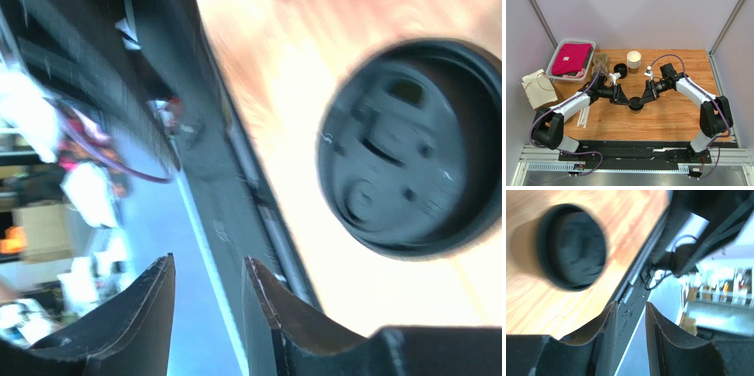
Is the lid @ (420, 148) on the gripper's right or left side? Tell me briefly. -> Right for the lid @ (420, 148).
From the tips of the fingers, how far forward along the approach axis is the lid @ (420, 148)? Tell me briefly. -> Looks like 3.0 centimetres.
